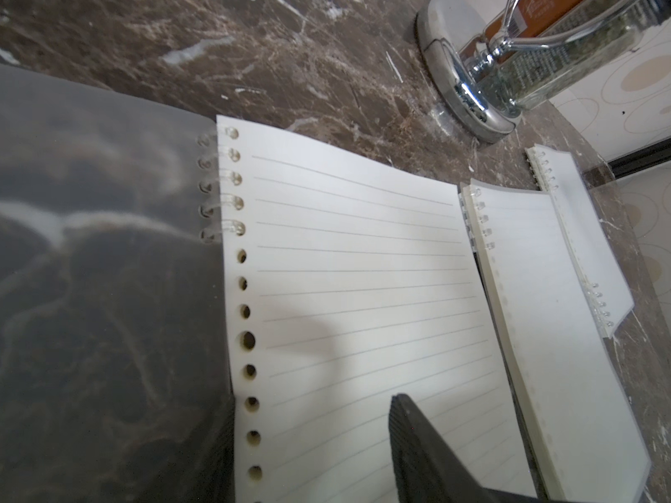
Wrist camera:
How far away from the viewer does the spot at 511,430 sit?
7.4 in.
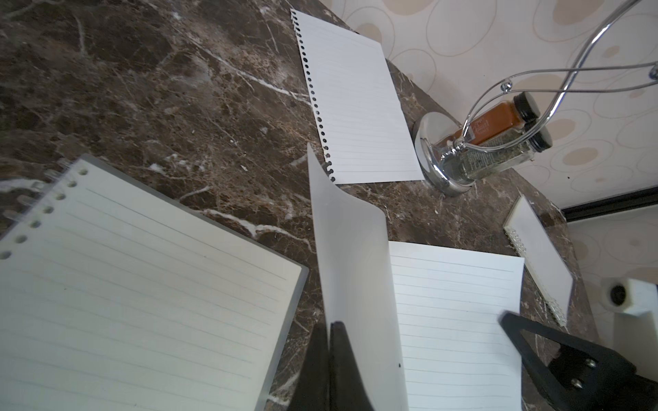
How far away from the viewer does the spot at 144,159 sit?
7.3 in.
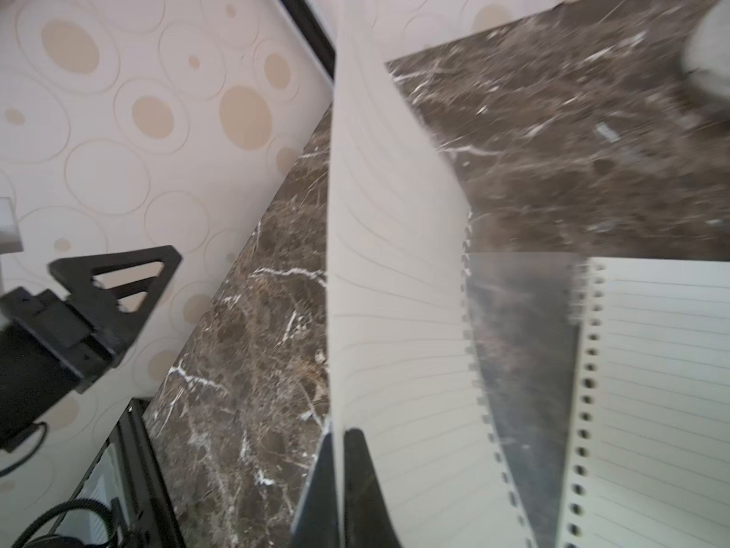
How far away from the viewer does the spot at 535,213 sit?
11.0 in.
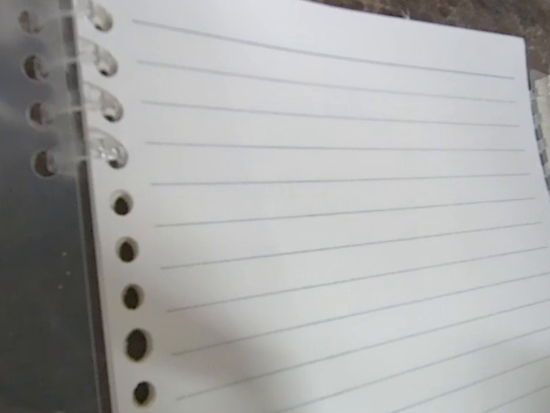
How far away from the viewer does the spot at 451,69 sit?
7.6 in.
